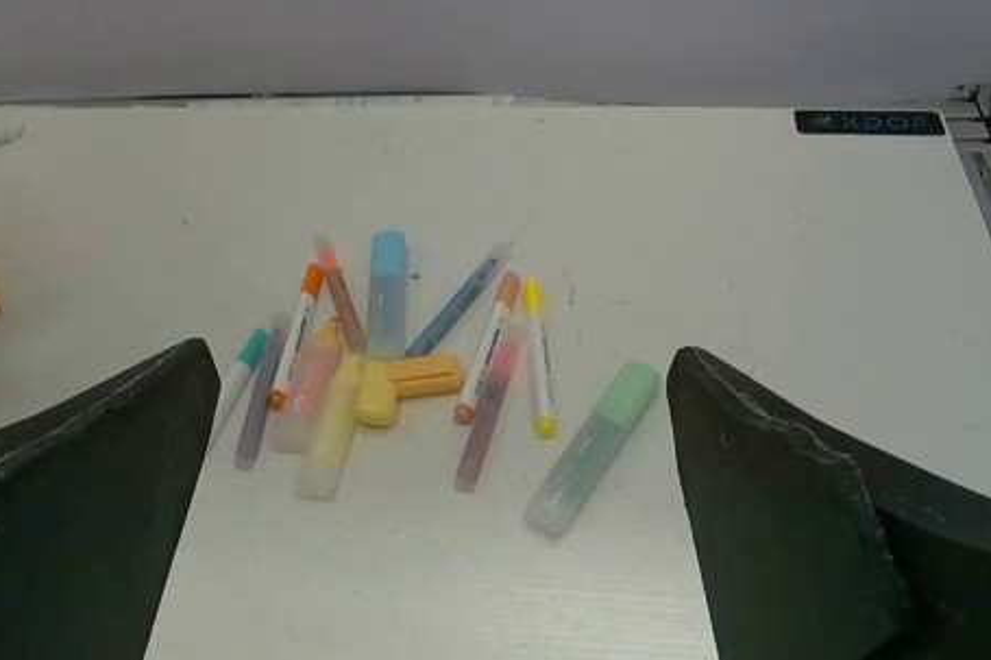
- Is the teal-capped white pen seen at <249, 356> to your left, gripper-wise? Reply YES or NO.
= YES
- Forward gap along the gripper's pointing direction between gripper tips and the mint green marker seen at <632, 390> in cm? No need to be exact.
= 18
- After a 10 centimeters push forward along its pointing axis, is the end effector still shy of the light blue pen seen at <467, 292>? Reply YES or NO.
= YES
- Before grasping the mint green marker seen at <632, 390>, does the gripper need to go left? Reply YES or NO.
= NO
